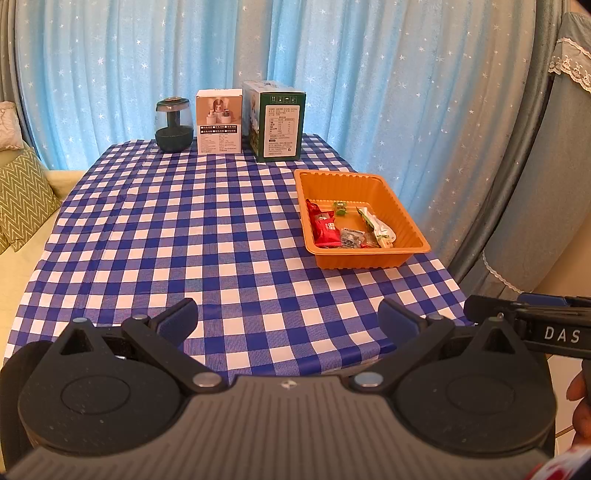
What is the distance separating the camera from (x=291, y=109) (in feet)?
2.250

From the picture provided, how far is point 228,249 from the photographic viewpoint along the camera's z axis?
0.479m

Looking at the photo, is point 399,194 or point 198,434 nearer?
point 198,434

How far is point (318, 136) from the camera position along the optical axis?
0.996 meters

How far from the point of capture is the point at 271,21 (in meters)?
0.745

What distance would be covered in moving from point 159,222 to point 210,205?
0.118 m

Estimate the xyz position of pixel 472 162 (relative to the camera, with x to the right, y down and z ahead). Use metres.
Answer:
(0.872, -0.336, 1.061)

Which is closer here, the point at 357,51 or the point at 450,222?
the point at 357,51

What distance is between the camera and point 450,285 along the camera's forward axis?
44.3 cm

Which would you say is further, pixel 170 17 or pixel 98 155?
pixel 98 155

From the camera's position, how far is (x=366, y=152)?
1.096 meters

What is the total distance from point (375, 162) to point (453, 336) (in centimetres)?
113.5

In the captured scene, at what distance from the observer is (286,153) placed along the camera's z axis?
76.6 cm

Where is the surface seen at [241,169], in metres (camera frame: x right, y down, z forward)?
(-0.123, -0.172, 0.720)

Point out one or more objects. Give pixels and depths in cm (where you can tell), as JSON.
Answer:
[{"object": "orange tray", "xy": [409, 225], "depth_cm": 47.7}, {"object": "white-green pouch", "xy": [380, 229], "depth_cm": 51.8}, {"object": "blue-checked table", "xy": [185, 236], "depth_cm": 49.4}, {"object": "dark glass jar", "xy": [173, 125]}, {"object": "small green sweet", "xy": [339, 206], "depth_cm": 59.3}, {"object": "red packet", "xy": [325, 229], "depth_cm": 47.9}]

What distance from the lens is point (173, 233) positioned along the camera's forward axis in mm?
496

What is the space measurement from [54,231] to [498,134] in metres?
1.581

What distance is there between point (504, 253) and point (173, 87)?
1.619 meters
